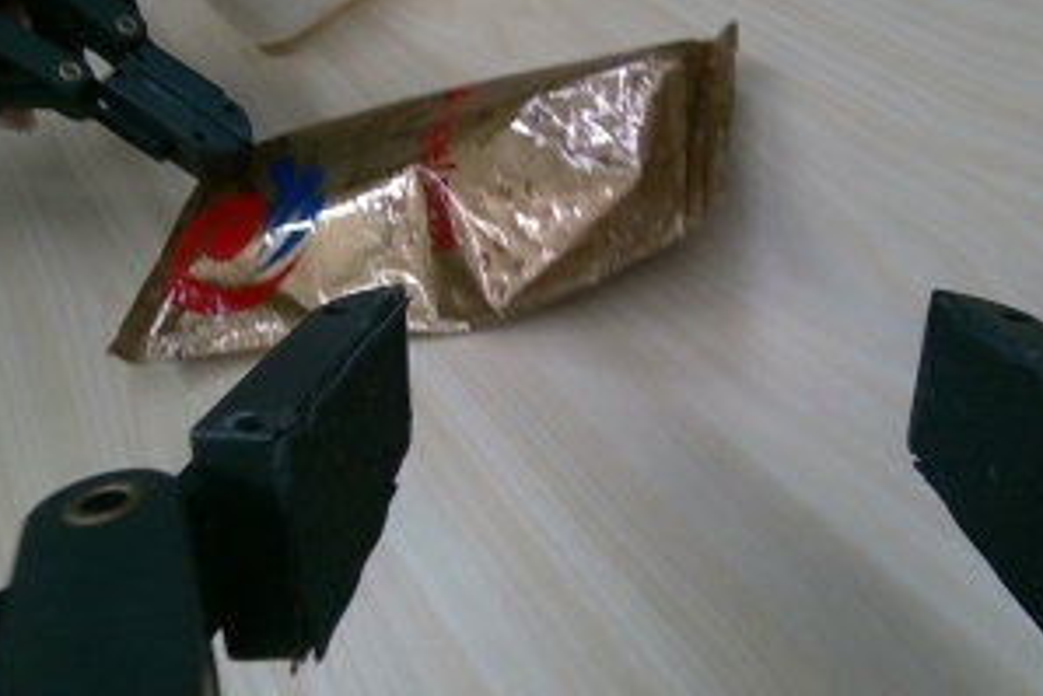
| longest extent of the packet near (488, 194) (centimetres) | 18.8 |
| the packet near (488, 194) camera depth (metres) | 0.217 |
